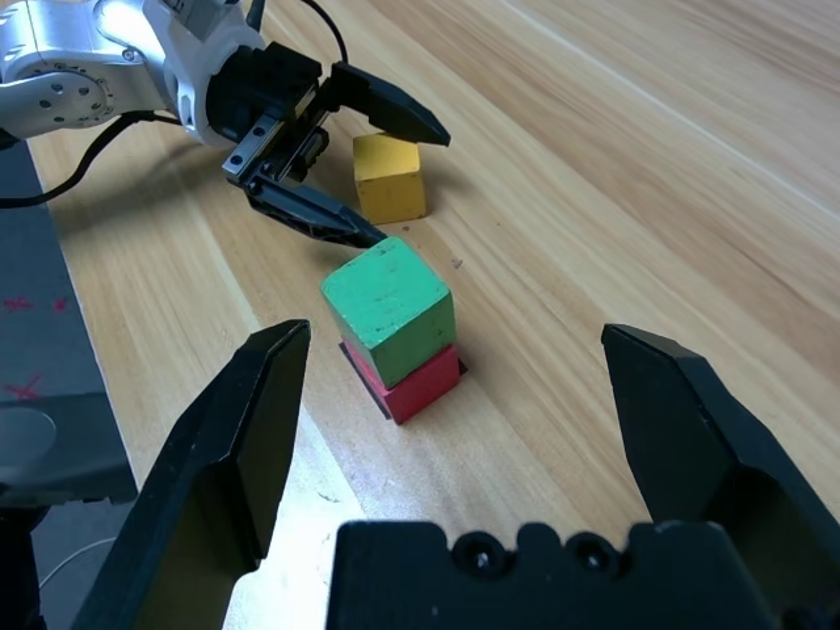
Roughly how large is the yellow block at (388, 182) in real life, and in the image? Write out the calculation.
Real span ≈ 5.2 cm
Opposite edges: (382, 134), (394, 220)
Span in the image = √((394 - 382)² + (220 - 134)²) = 87 px
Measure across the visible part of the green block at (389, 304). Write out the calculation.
Real span ≈ 5.3 cm
Opposite edges: (356, 259), (429, 358)
Span in the image = √((429 - 356)² + (358 - 259)²) = 123 px
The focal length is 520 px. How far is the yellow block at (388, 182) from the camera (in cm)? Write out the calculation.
Distance = focal length · real span / span in the image = 520 · 5.2 / 87 = 31.1 cm
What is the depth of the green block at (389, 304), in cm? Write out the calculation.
Distance = focal length · real span / span in the image = 520 · 5.3 / 123 = 22.4 cm
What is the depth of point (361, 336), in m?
0.199
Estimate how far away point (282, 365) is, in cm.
10.7
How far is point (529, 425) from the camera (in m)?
0.251
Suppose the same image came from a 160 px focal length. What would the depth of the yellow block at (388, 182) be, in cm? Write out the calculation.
Distance = focal length · real span / span in the image = 160 · 5.2 / 87 = 9.6 cm
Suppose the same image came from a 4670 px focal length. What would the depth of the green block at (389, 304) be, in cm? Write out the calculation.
Distance = focal length · real span / span in the image = 4670 · 5.3 / 123 = 201.2 cm
